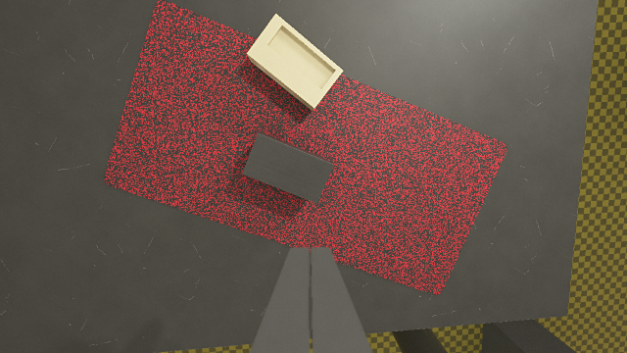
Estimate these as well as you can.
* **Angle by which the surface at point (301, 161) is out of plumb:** 90 degrees
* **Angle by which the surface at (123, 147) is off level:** 0 degrees
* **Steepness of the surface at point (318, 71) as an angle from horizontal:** 0 degrees
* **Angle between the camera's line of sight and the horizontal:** 80 degrees
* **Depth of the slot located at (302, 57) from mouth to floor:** 8 mm
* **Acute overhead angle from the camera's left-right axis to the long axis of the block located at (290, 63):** 38 degrees
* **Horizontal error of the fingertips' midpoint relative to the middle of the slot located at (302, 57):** 143 mm
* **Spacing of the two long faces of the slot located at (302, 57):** 33 mm
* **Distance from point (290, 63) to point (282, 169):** 150 mm
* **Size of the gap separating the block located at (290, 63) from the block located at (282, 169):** 61 mm
